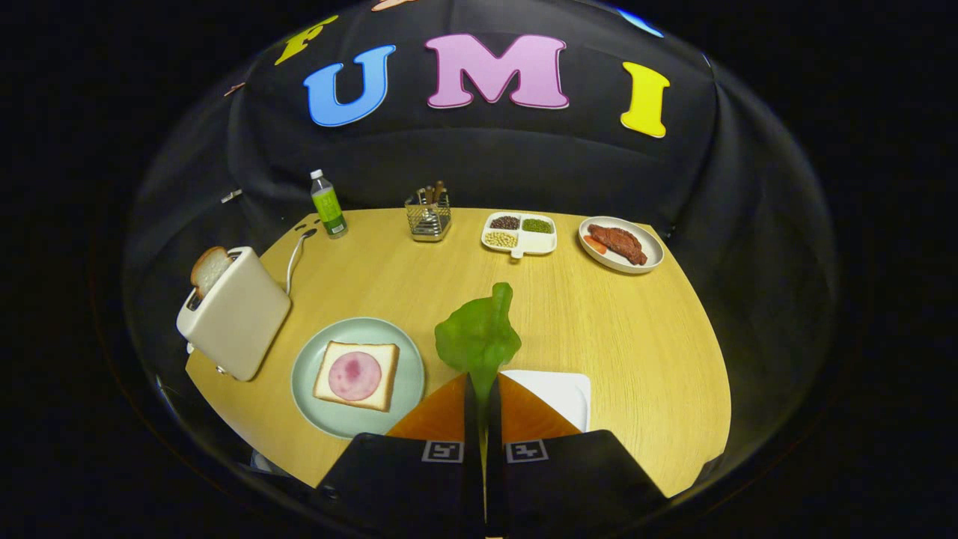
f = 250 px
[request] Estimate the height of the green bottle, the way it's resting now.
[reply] 18.7 centimeters
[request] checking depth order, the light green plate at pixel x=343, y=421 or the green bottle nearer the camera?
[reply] the light green plate
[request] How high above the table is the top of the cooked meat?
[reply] 4.6 centimeters
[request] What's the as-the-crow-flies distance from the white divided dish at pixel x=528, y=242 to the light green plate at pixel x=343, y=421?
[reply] 48.5 centimeters
